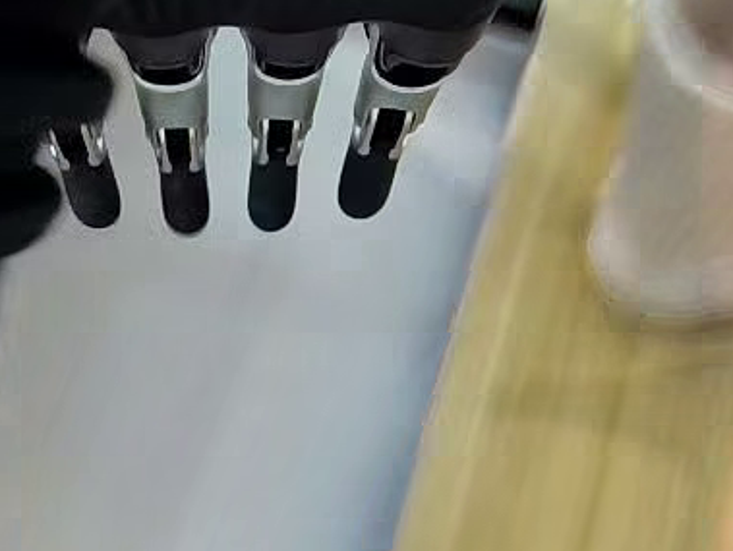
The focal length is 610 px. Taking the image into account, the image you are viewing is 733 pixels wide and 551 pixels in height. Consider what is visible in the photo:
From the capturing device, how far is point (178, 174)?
15.3 cm

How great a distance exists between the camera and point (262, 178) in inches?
6.42

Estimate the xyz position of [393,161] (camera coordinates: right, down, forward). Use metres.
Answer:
(0.006, -0.027, 0.155)

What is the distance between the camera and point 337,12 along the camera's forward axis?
0.275 feet

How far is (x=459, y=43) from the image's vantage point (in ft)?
0.339

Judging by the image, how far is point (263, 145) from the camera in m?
0.152

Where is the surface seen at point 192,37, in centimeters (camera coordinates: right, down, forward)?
(-2.7, -3.7, 9.6)

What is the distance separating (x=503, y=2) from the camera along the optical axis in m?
0.418

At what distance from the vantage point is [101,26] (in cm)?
7.6

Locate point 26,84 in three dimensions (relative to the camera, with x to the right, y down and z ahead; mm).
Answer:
(-30, -17, 52)

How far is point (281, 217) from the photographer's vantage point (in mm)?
176

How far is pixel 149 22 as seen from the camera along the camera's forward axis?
77 mm
